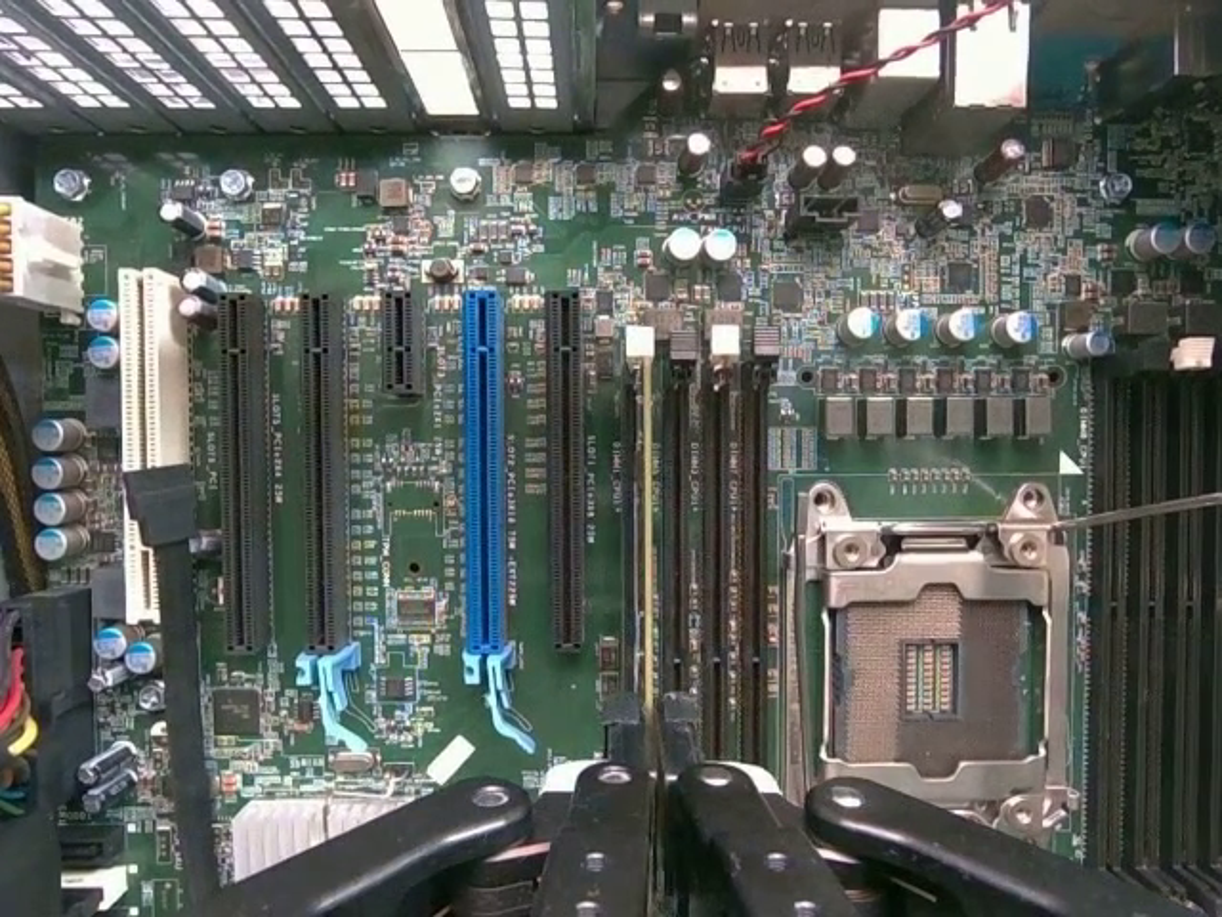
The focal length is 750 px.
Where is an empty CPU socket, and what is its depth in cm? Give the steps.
Position in the image: (930, 660)
Opposite edges: (823, 646), (1066, 646)
Span in the image = 1066 - 823 = 243 px
True span ≈ 6.5 cm
Depth = focal length × true span / span in the image = 750 × 6.5 / 243 = 20.1 cm
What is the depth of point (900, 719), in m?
0.20
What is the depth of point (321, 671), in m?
0.18
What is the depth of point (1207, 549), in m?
0.20
